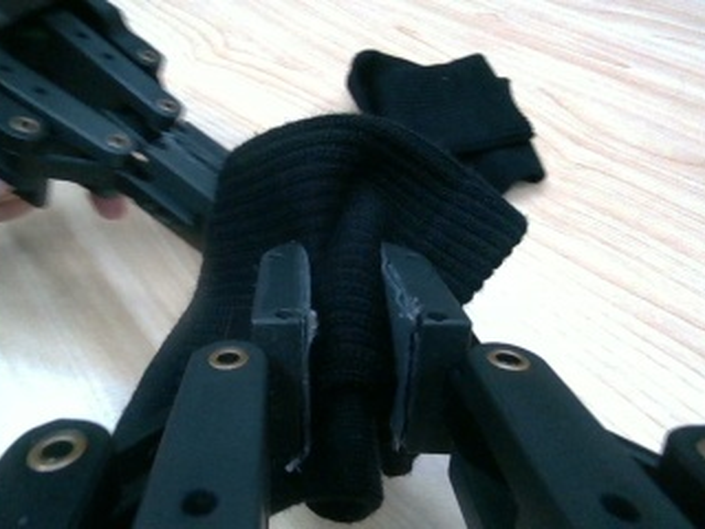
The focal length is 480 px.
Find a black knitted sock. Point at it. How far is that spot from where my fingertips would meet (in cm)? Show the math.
Where the fingertips would meet: pixel (329, 301), depth ~ 11.2 cm
Black knitted sock: pixel (446, 100), depth ~ 25.5 cm
Ahead = object depth - fingertip depth = 25.5 - 11.2 = 14.3 cm
Right of the fingertips ~ 7.4 cm
Down from the fingertips ~ -9.7 cm
Distance = sqrt(ahead**2 + right**2 + down**2) = sqrt(14.3**2 + 7.4**2 + (-9.7)**2) = 18.8 cm
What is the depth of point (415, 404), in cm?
7.7
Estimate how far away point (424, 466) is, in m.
0.167
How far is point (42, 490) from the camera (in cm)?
5.1
